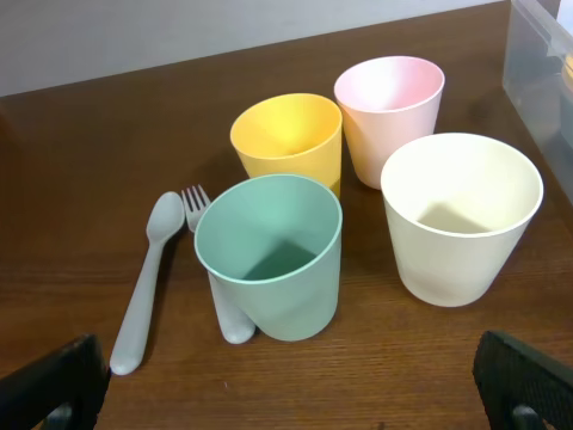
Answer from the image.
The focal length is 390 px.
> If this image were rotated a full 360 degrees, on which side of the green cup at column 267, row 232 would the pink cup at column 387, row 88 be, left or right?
Right
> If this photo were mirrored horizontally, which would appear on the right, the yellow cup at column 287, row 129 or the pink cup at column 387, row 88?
The yellow cup
